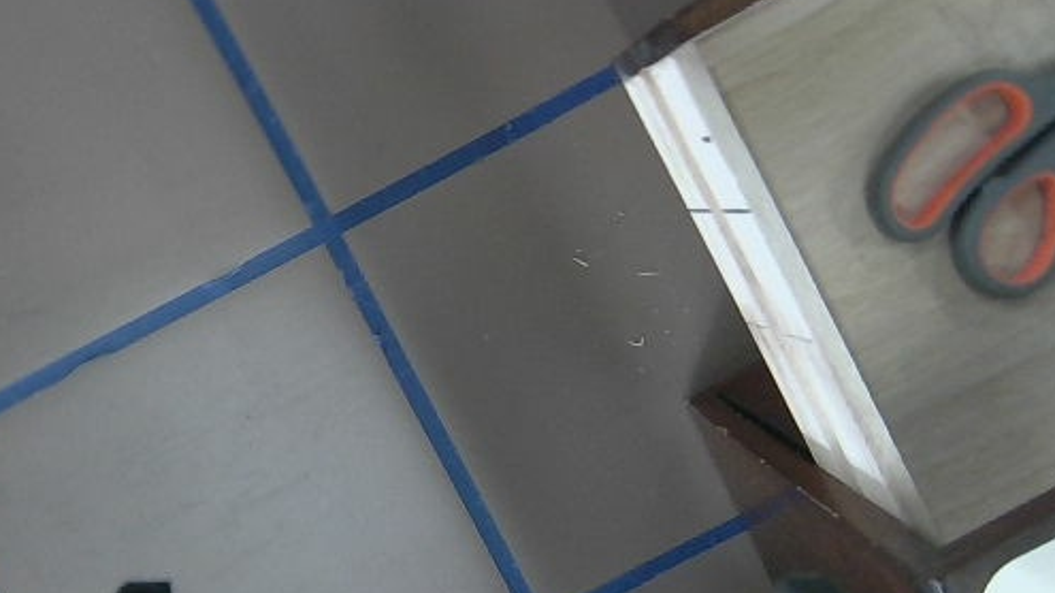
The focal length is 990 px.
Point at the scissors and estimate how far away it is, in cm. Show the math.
Pixel: (975, 165)
Edge pixels: (968, 77), (968, 282)
Apparent size = 282 - 77 = 205 px
Real size ~ 7.5 cm
Distance from the camera = focal length * real size / apparent size = 990 * 7.5 / 205 = 36.2 cm
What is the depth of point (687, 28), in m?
0.360
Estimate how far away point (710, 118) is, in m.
0.364
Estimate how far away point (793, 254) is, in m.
0.367
